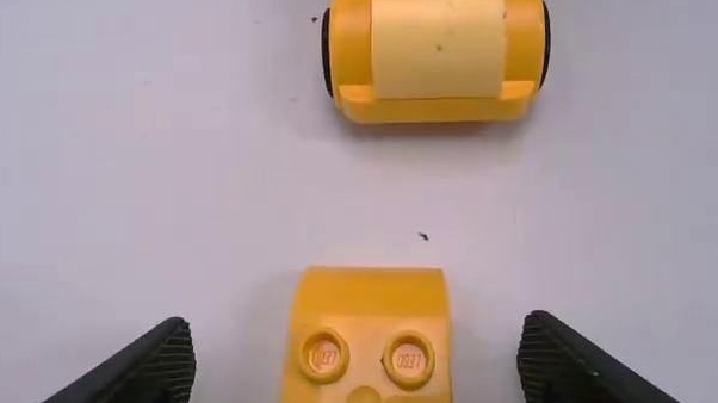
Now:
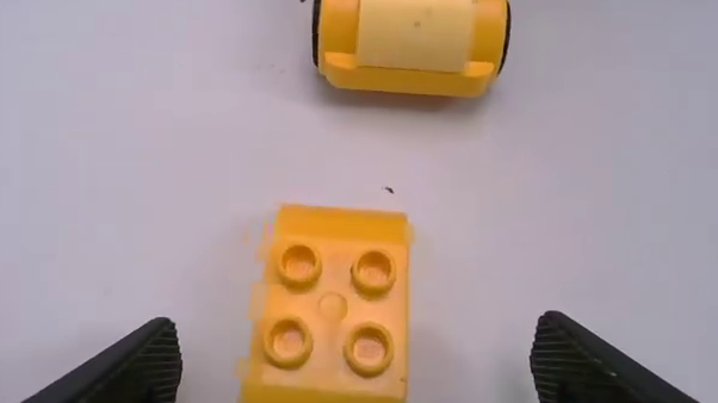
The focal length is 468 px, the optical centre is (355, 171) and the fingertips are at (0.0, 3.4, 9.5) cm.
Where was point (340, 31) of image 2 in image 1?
[354, 61]
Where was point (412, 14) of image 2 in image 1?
[432, 37]
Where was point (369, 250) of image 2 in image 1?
[401, 335]
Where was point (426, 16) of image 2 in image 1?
[449, 36]
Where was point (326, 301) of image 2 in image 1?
[356, 397]
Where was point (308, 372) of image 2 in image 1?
out of view
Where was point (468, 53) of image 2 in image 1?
[502, 72]
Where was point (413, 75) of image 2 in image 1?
[440, 103]
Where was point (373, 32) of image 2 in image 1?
[391, 61]
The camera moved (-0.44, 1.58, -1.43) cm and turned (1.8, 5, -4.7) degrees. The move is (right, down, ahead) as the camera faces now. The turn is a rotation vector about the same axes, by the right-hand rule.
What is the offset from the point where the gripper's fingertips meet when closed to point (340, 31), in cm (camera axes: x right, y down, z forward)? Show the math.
Same point in image 1: (354, 61)
Lens distortion: small
Without the rotation = (354, 61) rotated by (-1.8, -5, 4.7) degrees = (322, 75)
Disparity in y = 75 - 31 = 44 px
Pixels from centre = 75 - 171 = -96 px
Depth = (focal length * move down - pixels from centre * move ahead) / disparity = (468 * 1.58 - (-96) * (-1.43)) / 44 = (739.44 - 137.28) / 44 = 602.16 / 44 = 13.7 cm
Right of the camera = (x - centre x) * depth / focal length = (340 - 355) * 13.7 / 468 = -0.4 cm
Down from the camera = (y - centre y) * depth / focal length = (31 - 171) * 13.7 / 468 = -4.1 cm
From the fingertips = (right, down, depth) - fingertips = (-0.4, -4.1, 13.7) - (0.0, 3.4, 9.5) = (-0.4, -7.5, 4.2) cm
Between the fingers? no
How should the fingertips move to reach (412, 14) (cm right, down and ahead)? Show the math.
Same point in image 1: (432, 37)
Lens distortion: small
Without the rotation = (432, 37) rotated by (-1.8, -5, 4.7) degrees = (400, 59)
Disparity in y = 59 - 14 = 45 px
Pixels from centre = 59 - 171 = -112 px
Depth = (focal length * move down - pixels from centre * move ahead) / disparity = (468 * 1.58 - (-112) * (-1.43)) / 45 = (739.44 - 160.16) / 45 = 579.28 / 45 = 12.9 cm
Right of the camera = (x - centre x) * depth / focal length = (412 - 355) * 12.9 / 468 = 1.6 cm
Down from the camera = (y - centre y) * depth / focal length = (14 - 171) * 12.9 / 468 = -4.3 cm
From the fingertips = (right, down, depth) - fingertips = (1.6, -4.3, 12.9) - (0.0, 3.4, 9.5) = (1.6, -7.7, 3.4) cm
Between the fingers? no
